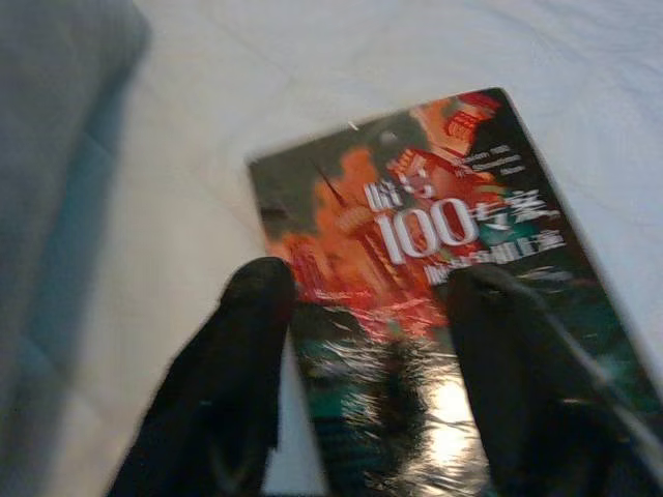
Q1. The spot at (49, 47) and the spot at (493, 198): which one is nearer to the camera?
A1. the spot at (49, 47)

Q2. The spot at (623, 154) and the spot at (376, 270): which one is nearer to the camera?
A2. the spot at (376, 270)

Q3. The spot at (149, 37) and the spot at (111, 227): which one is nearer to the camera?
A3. the spot at (111, 227)

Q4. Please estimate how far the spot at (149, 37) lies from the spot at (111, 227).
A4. 13.6 centimetres

